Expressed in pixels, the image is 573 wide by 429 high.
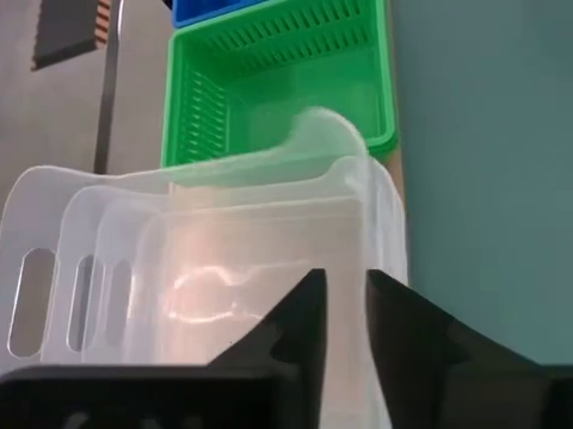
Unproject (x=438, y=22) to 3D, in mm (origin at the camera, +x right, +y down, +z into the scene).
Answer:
(134, -169, 330)

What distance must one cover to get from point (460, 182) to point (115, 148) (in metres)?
1.64

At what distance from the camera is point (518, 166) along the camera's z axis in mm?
283

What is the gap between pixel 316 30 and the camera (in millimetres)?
303

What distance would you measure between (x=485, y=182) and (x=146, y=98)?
162.7cm

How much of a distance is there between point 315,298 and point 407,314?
20mm

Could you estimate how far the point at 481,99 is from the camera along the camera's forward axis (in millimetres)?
303

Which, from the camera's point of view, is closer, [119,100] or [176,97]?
[176,97]

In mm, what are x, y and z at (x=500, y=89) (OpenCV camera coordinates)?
(172, -100, 299)

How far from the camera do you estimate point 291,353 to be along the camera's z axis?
61 mm

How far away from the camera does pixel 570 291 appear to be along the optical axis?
0.836 ft

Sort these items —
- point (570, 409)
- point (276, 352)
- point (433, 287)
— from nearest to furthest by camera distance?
point (570, 409), point (276, 352), point (433, 287)

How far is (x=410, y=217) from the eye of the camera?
31.0cm

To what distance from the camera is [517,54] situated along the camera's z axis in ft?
0.98

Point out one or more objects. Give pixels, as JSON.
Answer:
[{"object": "top clear basket", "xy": [201, 274]}]

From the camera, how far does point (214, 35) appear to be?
308 mm

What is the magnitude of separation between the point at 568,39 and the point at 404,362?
1.091 ft

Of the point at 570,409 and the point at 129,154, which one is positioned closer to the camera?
the point at 570,409
